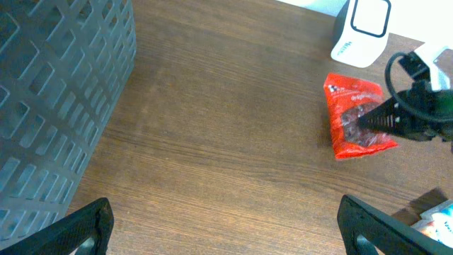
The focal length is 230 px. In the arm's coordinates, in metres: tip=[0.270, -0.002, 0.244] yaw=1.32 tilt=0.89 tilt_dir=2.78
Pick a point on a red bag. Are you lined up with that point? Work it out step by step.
Red bag: at (352, 94)
Spot straight below the gripper: (199, 225)
Gap right in the image ≈ 0.256 m
Gap up in the image ≈ 0.216 m
Image right, in the arm's axes = (cos(yaw), sin(yaw)) = (cos(1.32), sin(1.32)) = (0.248, 0.969)
Image up, in the arm's axes = (-sin(yaw), cos(yaw)) = (-0.969, 0.248)
Move = gap right · image right + gap up · image up = 0.256 · (0.248, 0.969) + 0.216 · (-0.969, 0.248) = (-0.146, 0.302) m
Goal = tip + move = (0.270, -0.002) + (-0.146, 0.302) = (0.124, 0.300) m
Length of the move = √((-0.146)² + 0.302²) = 0.335 m
Lined up (within 0.02 m)? 0.335 ≥ 0.02, so no
